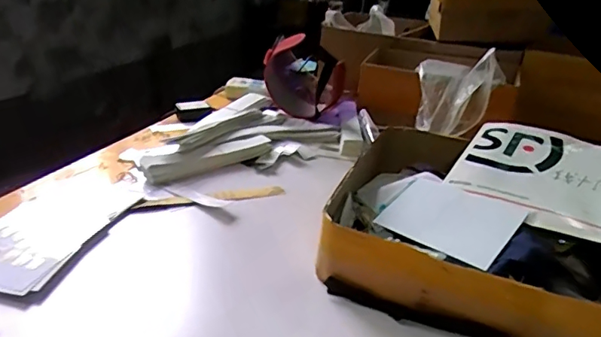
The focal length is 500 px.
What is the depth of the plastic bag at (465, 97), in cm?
99.4
